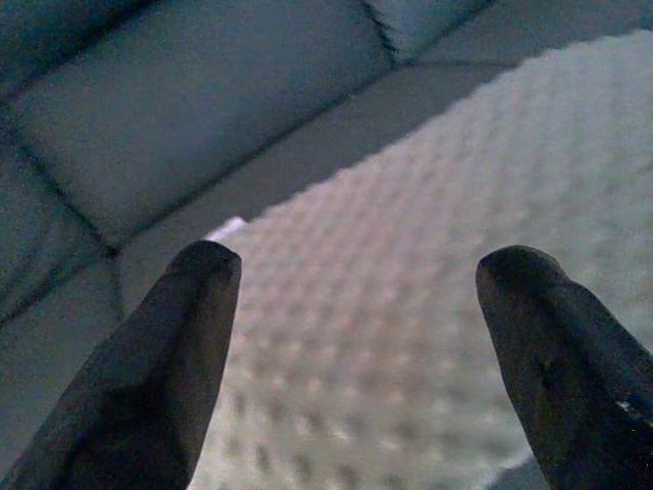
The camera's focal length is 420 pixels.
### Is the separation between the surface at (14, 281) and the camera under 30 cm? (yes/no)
No.

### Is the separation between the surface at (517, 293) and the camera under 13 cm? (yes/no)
Yes.

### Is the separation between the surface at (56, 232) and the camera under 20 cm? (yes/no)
No.

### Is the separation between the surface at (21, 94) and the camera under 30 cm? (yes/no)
No.

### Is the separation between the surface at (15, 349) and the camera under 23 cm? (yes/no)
No.

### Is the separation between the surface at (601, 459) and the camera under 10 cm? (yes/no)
Yes.

